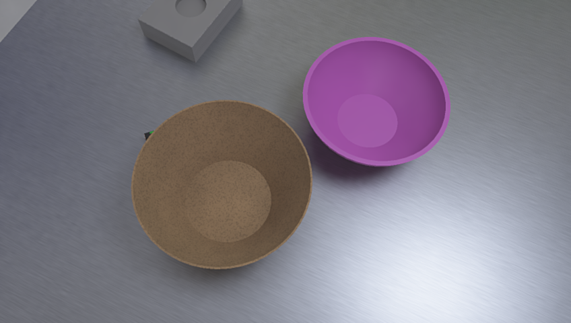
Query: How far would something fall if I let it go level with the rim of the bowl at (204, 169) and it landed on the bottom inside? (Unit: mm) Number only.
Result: 64
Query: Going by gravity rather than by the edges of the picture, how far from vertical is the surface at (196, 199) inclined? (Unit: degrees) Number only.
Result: 90
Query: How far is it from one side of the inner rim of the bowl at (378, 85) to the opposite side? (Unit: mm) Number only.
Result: 141
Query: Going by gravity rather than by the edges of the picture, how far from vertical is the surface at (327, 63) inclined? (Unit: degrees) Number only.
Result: 25
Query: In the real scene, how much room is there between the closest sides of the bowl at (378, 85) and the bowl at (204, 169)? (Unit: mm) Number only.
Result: 23
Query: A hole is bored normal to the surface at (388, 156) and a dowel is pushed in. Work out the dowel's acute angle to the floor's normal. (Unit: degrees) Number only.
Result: 51
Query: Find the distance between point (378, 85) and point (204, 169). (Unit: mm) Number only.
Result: 217
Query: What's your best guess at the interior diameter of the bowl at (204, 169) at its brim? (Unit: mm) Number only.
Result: 161
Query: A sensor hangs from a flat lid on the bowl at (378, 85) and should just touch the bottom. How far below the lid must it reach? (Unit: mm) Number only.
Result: 49
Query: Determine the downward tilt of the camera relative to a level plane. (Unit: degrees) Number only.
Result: 67
